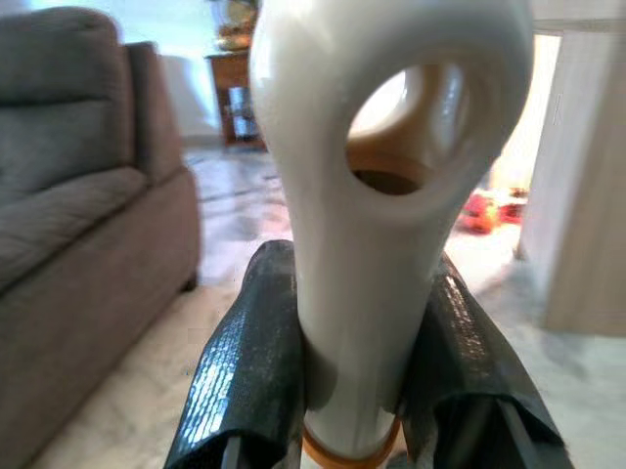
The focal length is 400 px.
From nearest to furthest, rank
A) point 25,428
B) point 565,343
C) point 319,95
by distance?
point 319,95 < point 25,428 < point 565,343

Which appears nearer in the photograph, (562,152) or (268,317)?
(268,317)

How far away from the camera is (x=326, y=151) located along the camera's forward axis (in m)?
0.063

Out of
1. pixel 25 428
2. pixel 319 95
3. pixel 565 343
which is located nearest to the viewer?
pixel 319 95

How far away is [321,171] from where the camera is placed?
0.065 m

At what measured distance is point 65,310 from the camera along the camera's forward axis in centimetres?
85.8

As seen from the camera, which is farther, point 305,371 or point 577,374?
point 577,374

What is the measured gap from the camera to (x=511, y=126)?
68 mm

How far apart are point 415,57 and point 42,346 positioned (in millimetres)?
1009

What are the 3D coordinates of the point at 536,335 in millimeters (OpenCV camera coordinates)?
(613, 280, 1093)

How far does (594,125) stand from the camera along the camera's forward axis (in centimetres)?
88.7

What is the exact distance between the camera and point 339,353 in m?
0.063

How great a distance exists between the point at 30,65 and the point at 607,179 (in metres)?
1.319

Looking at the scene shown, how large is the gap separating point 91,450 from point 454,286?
1.106 m

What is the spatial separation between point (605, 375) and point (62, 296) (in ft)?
4.153

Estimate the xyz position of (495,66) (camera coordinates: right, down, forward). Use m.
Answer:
(0.027, -0.025, 0.059)

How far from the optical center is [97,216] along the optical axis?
0.899 meters

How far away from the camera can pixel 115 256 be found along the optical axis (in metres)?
0.950

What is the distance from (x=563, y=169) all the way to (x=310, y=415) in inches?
47.18

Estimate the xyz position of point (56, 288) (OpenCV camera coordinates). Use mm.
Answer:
(-550, 116, 844)

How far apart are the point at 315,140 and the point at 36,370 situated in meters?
1.009

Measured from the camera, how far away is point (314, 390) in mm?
72

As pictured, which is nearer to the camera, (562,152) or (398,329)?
(398,329)
